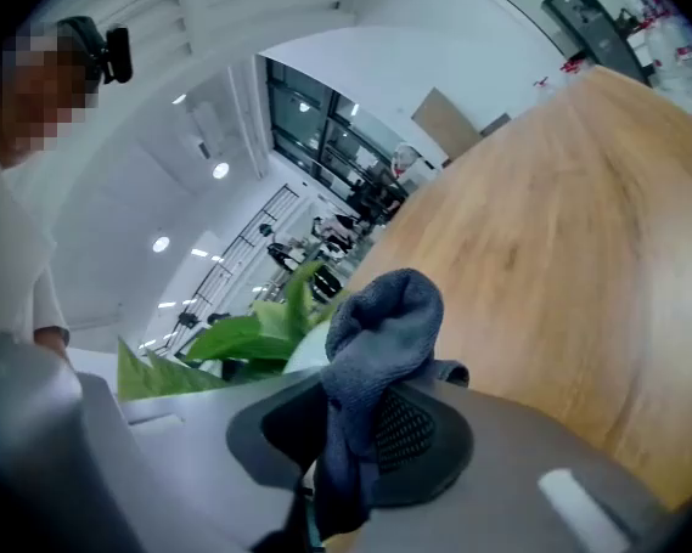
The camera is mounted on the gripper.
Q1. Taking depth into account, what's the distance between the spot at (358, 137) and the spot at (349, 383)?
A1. Around 15.4 ft, point to point.

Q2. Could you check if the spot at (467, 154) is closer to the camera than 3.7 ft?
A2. Yes.

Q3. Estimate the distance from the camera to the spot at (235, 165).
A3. Around 18.0 ft.

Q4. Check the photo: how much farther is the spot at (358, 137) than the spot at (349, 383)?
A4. Something like 11.3 ft.

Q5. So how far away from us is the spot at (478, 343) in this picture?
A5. About 0.5 ft.

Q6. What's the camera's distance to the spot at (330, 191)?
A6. 19.9 ft.

